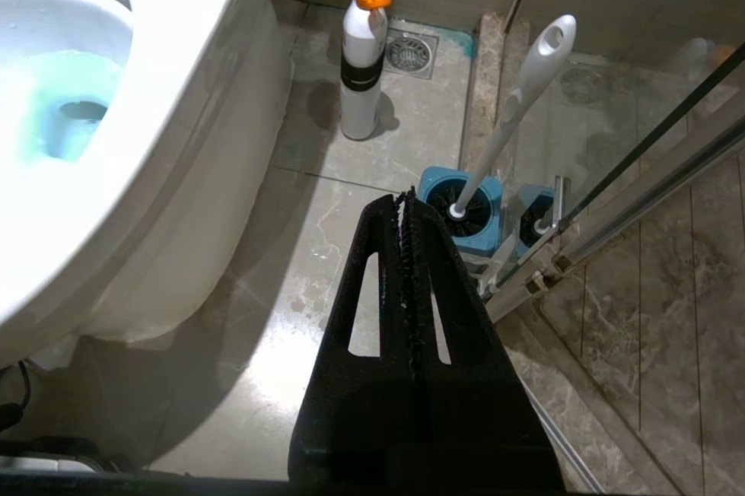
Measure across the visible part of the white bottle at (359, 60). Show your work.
True size ≈ 5.4 cm
Endpoints: (341, 58), (381, 63)
Size in pixels = sqrt((381 - 341)^2 + (63 - 58)^2) = 40 px
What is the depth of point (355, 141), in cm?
81.0
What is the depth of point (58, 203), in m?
0.320
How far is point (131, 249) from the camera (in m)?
0.398
